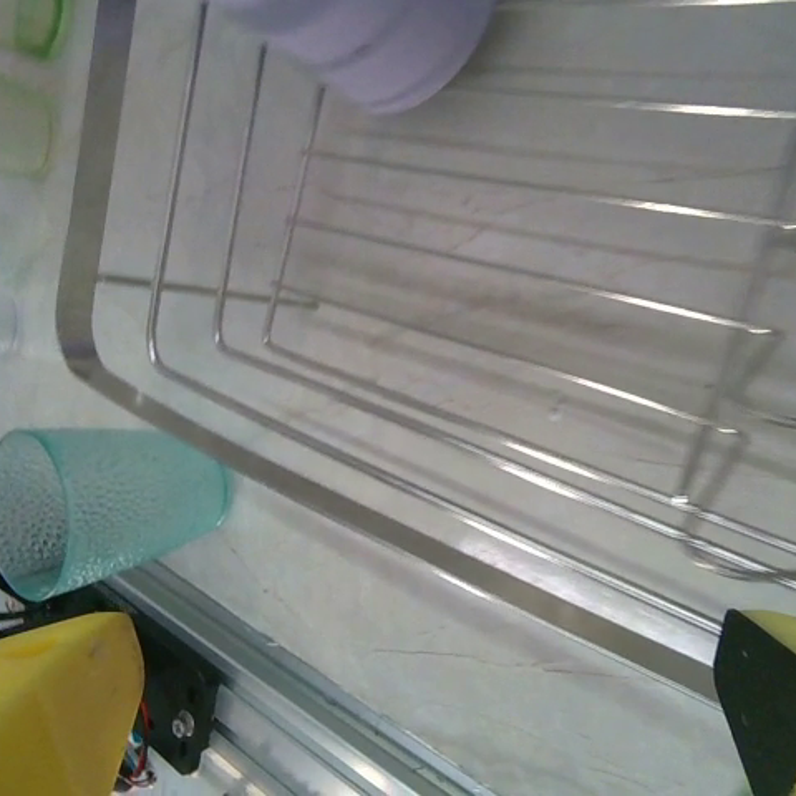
is the gripper left of the teal cup? Answer in JSON.

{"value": false}

For the rack @ (417, 194) to end up at the teal cup, does it shift right or left? Answer in JSON.

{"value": "left"}

Up or down in the image: which way must the rack @ (417, 194) move to reach the teal cup? Answer in JSON.

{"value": "down"}

